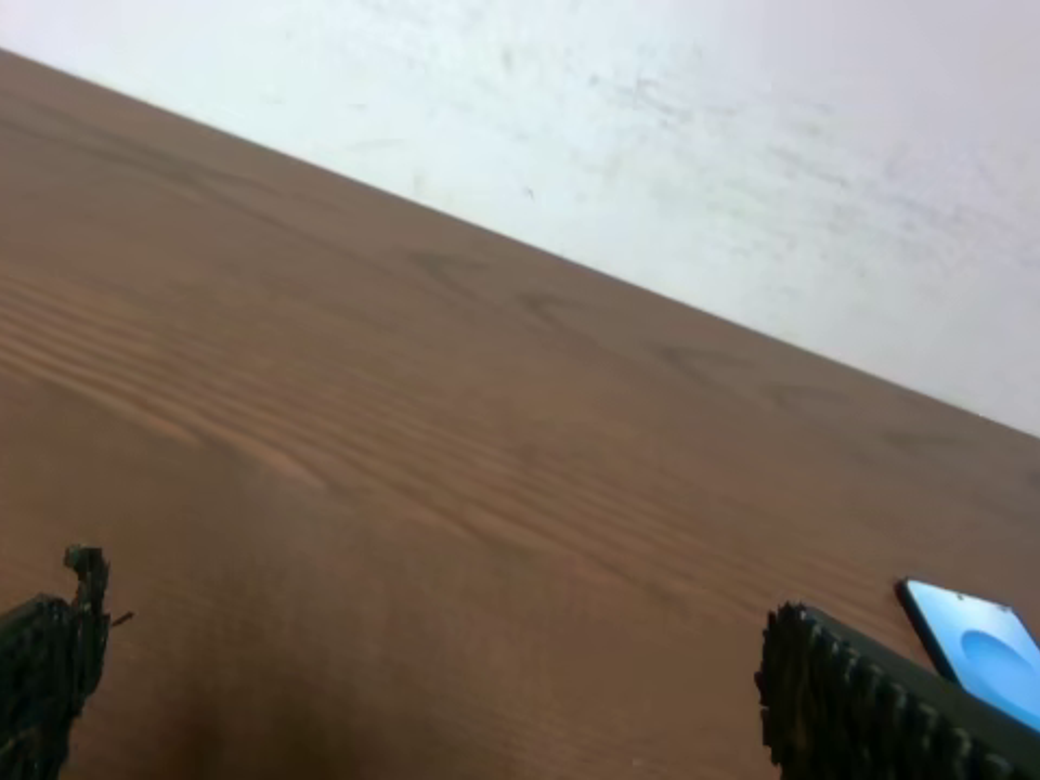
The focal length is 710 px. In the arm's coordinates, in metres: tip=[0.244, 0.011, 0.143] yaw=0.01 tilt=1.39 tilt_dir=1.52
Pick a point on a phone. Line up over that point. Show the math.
Phone: at (980, 646)
Spot straight below the gripper: below the picture
Error right in the picture ≈ 0.350 m
Error up in the picture ≈ 0.154 m
Picture right, in the arm's axes = (cos(yaw), sin(yaw)) = (cos(0.01), sin(0.01)) = (1.000, 0.010)
Picture up, in the arm's axes = (-sin(yaw), cos(yaw)) = (-0.010, 1.000)
Move = error right × picture right + error up × picture up = 0.350 × (1.000, 0.010) + 0.154 × (-0.010, 1.000) = (0.348, 0.158) m
Target = tip + move = (0.244, 0.011) + (0.348, 0.158) = (0.592, 0.169) m
Distance to move = √(0.348² + 0.158²) = 0.382 m
Already lined up (within 0.02 m)? 0.382 ≥ 0.02, so no
